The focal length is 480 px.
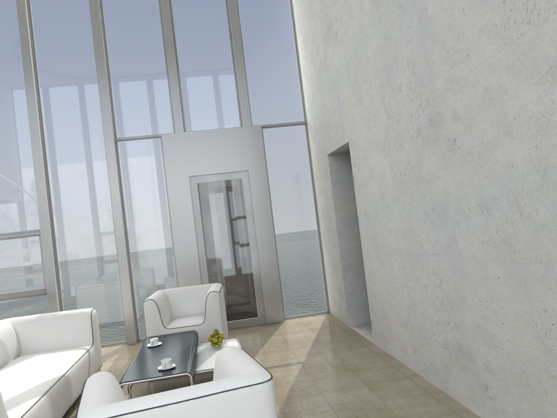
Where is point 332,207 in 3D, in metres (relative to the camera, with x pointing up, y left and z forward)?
(0.02, -0.66, 5.99)

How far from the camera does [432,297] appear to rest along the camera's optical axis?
349 centimetres

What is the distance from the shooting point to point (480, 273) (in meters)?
2.83

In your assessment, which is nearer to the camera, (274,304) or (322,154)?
(322,154)

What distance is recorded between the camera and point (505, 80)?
94.4 inches

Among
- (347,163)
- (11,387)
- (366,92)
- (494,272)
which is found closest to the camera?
(494,272)

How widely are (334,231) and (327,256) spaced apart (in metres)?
0.64

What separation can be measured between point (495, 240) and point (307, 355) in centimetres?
268

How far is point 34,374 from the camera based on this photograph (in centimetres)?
384

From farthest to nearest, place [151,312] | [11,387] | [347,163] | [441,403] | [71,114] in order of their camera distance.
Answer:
[71,114], [347,163], [151,312], [11,387], [441,403]

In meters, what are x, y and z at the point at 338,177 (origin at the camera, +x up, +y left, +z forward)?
(0.39, -0.73, 5.92)

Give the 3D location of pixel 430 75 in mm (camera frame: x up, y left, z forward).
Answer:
(870, -990, 3143)

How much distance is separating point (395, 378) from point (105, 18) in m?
5.75

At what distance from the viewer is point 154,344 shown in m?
4.29

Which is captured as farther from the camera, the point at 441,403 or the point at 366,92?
the point at 366,92

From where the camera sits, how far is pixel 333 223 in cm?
600

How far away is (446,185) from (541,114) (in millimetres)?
969

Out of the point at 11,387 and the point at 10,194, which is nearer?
the point at 11,387

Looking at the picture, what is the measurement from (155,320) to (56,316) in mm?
969

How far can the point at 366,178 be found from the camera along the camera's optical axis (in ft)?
15.1

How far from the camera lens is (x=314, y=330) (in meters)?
5.83

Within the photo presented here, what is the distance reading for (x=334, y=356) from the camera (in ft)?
15.4

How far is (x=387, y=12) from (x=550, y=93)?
1908 millimetres
